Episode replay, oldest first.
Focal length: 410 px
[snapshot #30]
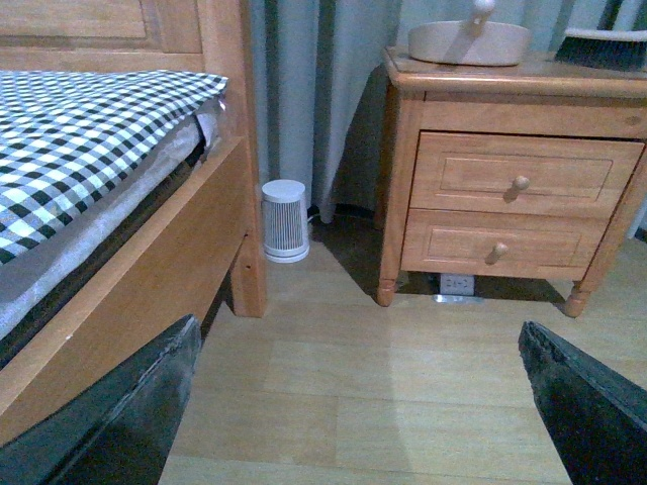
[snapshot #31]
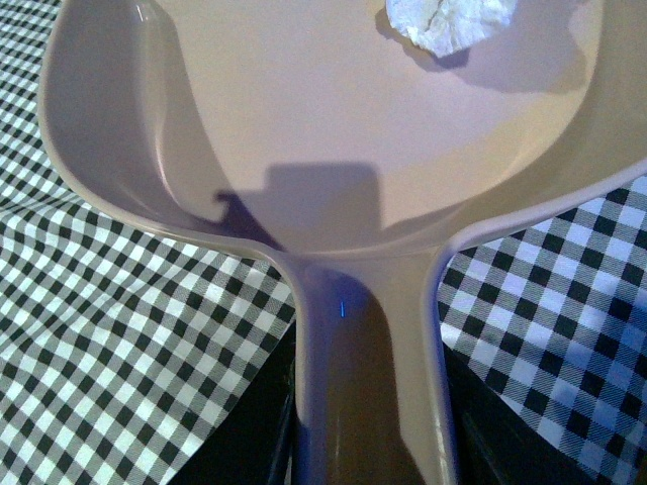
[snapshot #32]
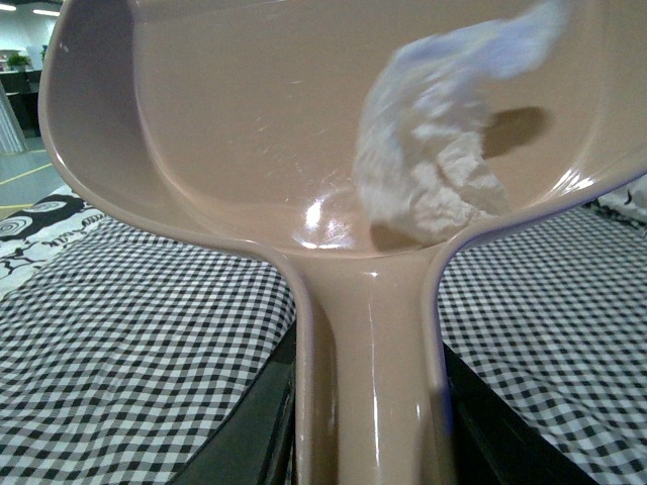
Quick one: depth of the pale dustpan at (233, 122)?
17.9 centimeters
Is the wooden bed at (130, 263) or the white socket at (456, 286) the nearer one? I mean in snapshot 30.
the wooden bed
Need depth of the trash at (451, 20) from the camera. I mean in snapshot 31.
15.6 centimeters
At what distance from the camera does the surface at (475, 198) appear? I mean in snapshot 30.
73.9 centimeters
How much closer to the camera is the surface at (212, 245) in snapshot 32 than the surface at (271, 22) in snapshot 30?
81.5 centimeters
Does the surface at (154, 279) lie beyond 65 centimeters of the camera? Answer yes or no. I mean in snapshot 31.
no
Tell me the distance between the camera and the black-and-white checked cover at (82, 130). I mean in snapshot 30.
32.0 centimeters
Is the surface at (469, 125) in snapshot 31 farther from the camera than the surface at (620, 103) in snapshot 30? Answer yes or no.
no
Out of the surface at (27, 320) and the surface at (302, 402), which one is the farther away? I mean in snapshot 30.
the surface at (302, 402)
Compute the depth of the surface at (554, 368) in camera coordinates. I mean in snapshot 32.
54.9 centimeters
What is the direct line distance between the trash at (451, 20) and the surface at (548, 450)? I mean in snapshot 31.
15.2 centimeters
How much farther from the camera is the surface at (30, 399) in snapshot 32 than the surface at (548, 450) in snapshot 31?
39.6 centimeters
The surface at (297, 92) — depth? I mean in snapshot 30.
96.6 centimeters
